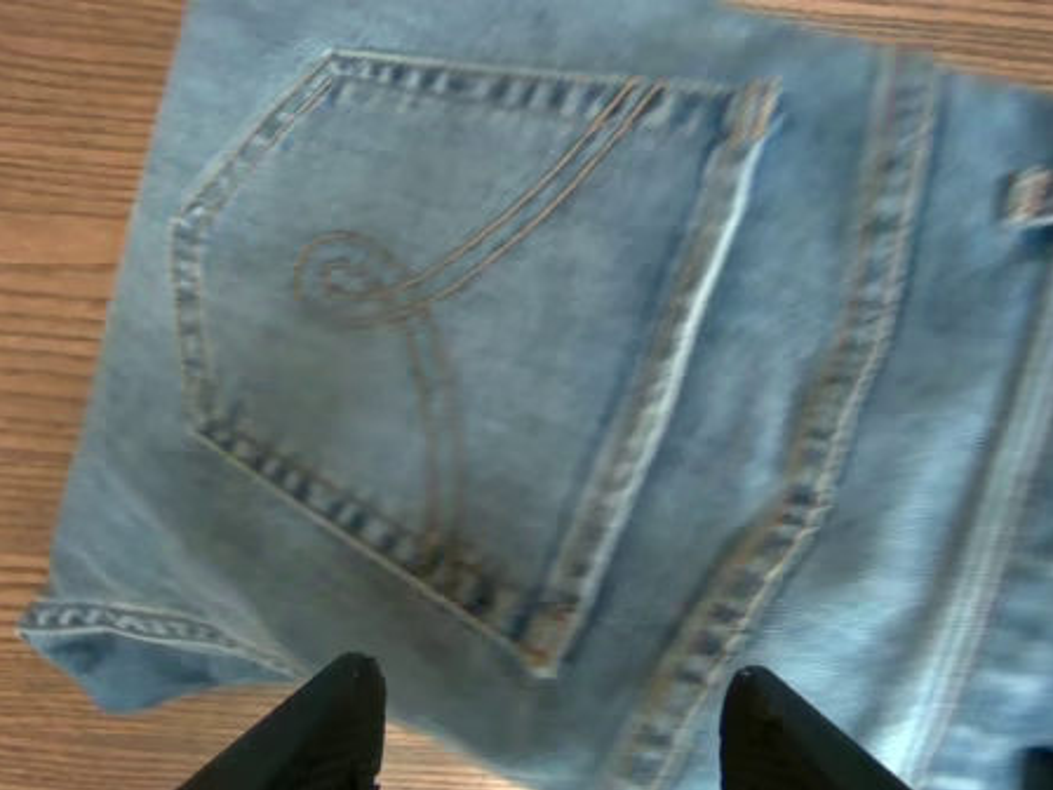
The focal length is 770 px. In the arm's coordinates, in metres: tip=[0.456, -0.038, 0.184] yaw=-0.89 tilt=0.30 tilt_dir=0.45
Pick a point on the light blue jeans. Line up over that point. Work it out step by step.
Light blue jeans: pixel (694, 344)
Spot straight below the gripper: (520, 444)
Gap right in the image ≈ 0.059 m
Gap up in the image ≈ 0.035 m
Image right, in the arm's axes = (cos(yaw), sin(yaw)) = (cos(-0.89), sin(-0.89)) = (0.629, -0.777)
Image up, in the arm's axes = (-sin(yaw), cos(yaw)) = (0.777, 0.629)
Move = gap right × image right + gap up × image up = 0.059 × (0.629, -0.777) + 0.035 × (0.777, 0.629) = (0.064, -0.024) m
Goal = tip + move = (0.456, -0.038) + (0.064, -0.024) = (0.520, -0.062) m
Length of the move = √(0.064² + (-0.024)²) = 0.068 m
Lined up to begin with (within 0.02 m)? 0.068 ≥ 0.02, so no
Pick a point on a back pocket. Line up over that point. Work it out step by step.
Back pocket: pixel (450, 236)
Spot straight below the gripper: (520, 444)
Gap right in the image ≈ -0.024 m
Gap up in the image ≈ 0.069 m
Image right, in the arm's axes = (cos(yaw), sin(yaw)) = (cos(-0.89), sin(-0.89)) = (0.629, -0.777)
Image up, in the arm's axes = (-sin(yaw), cos(yaw)) = (0.777, 0.629)
Move = gap right × image right + gap up × image up = -0.024 × (0.629, -0.777) + 0.069 × (0.777, 0.629) = (0.039, 0.062) m
Goal = tip + move = (0.456, -0.038) + (0.039, 0.062) = (0.495, 0.024) m
Length of the move = √(0.039² + 0.062²) = 0.073 m
Lined up to begin with (within 0.02 m)? 0.073 ≥ 0.02, so no
